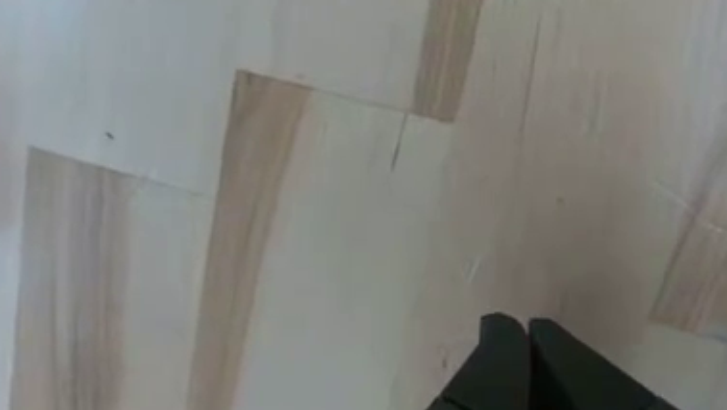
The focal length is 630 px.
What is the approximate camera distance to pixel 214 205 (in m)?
0.131

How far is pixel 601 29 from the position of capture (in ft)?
0.336

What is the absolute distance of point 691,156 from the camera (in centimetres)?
10.1

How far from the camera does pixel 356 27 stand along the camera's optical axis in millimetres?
116

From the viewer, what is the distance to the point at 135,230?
13.8 centimetres

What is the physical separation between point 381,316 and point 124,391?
0.063 metres

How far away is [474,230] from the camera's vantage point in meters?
0.115

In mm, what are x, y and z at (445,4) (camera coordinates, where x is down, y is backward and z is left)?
(-35, -110, -15)

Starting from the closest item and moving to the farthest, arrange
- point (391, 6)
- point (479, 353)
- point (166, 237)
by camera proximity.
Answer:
1. point (479, 353)
2. point (391, 6)
3. point (166, 237)

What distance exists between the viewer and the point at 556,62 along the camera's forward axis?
10.6 centimetres

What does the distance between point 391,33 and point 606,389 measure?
72 millimetres

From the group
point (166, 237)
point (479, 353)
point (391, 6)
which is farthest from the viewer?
point (166, 237)

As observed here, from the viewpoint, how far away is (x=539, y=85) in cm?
10.7

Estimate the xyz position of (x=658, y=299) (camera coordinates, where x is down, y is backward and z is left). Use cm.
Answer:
(1.7, -10.6, -5.4)

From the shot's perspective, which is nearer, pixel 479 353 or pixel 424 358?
pixel 479 353

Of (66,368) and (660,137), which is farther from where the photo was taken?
(66,368)

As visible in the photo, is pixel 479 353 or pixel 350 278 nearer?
pixel 479 353

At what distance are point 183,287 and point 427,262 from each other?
0.053 metres

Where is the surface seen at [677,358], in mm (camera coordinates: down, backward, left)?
(28, -106, -58)

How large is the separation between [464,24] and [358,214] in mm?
40

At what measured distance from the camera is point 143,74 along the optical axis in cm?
13.1

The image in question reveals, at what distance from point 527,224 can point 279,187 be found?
0.049 meters

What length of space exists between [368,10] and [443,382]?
7.2 cm
